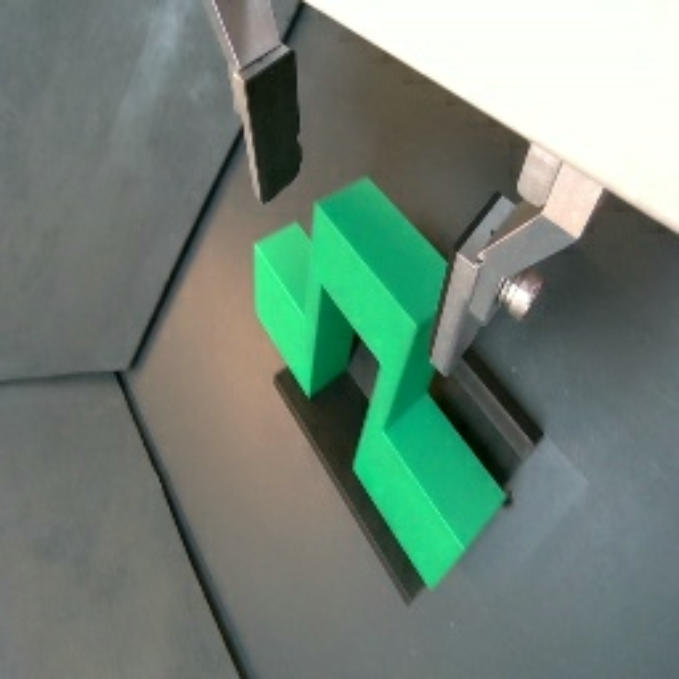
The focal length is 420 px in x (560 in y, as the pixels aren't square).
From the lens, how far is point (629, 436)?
0.615 feet

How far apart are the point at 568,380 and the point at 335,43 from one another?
22.2cm

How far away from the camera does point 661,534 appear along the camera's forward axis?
0.589ft

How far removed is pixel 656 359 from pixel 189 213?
31.7 cm

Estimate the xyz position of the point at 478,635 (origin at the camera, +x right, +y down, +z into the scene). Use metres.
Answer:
(0.077, 0.117, 0.215)

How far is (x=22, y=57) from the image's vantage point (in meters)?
0.302

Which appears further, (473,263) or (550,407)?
(550,407)

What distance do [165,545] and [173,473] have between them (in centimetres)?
4.3

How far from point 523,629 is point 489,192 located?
0.171 meters

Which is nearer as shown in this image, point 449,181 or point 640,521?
point 640,521

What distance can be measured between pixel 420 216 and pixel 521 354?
83 mm

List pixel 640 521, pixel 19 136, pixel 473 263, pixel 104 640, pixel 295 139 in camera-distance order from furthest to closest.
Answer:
1. pixel 19 136
2. pixel 104 640
3. pixel 640 521
4. pixel 295 139
5. pixel 473 263

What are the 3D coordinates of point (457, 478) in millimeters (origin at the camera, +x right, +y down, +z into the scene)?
(55, 46, 182)

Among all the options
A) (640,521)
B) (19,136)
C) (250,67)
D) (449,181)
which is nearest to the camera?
(250,67)

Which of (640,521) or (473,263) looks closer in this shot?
(473,263)

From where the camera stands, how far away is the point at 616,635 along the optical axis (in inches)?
7.30

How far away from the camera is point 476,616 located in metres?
0.217

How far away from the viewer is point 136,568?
12.45 inches

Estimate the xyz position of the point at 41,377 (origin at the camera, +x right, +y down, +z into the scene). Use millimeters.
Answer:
(-274, 27, 386)

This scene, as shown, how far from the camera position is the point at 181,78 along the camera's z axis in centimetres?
30.8

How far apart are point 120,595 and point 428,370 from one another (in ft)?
0.890

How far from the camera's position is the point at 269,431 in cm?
29.7

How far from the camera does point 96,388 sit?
1.265 ft
